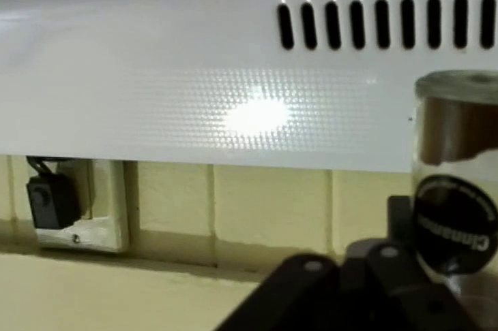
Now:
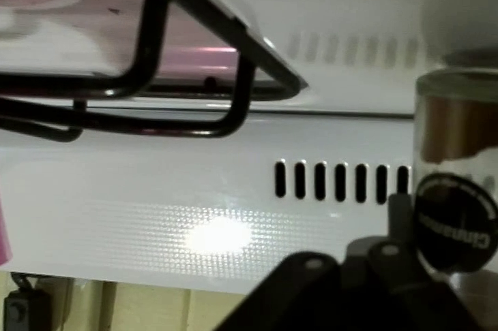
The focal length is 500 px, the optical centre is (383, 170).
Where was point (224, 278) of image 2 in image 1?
[239, 149]
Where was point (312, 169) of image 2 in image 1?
[321, 11]
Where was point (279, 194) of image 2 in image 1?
[286, 45]
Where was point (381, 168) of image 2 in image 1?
[406, 1]
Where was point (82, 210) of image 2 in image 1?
[74, 83]
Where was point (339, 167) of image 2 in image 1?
[354, 4]
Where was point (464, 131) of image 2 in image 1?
moved
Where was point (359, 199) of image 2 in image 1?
[383, 45]
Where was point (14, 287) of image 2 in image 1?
[34, 172]
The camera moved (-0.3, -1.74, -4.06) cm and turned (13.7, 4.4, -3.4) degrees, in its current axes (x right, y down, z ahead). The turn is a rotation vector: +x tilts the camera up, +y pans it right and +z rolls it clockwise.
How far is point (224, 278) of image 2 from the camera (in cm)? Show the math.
Same point in image 1: (239, 149)
Lens distortion: small
With the camera's turn undone = (239, 149) rotated by (-13.7, -4.4, 3.4) degrees = (191, 261)
Parallax in x = 191 - 224 = -33 px
Pixels from centre = 191 - 383 = -192 px
Depth = (focal length × move right - pixels from centre × move ahead) / parallax = (500 × (-0.3) - (-192) × (-4.06)) / (-33) = (-150 - 779.52) / (-33) = -929.52 / (-33) = 28.2 cm
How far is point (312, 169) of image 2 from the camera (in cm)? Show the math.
Same point in image 1: (321, 11)
Lens distortion: small
With the camera's turn undone = (321, 11) rotated by (-13.7, -4.4, 3.4) degrees = (291, 130)
Parallax in y = 130 - 169 = -39 px
Pixels from centre = 130 - 170 = -40 px
Depth = (focal length × move down - pixels from centre × move ahead) / parallax = (500 × (-1.74) - (-40) × (-4.06)) / (-39) = (-870 - 162.4) / (-39) = -1032.4 / (-39) = 26.5 cm
